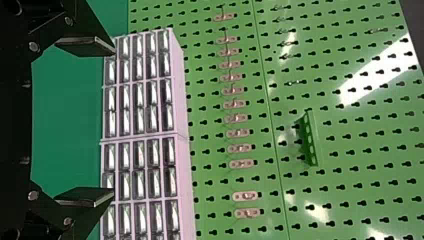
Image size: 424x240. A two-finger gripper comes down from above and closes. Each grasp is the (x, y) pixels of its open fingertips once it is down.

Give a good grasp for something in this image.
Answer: [[302, 139], [322, 139]]

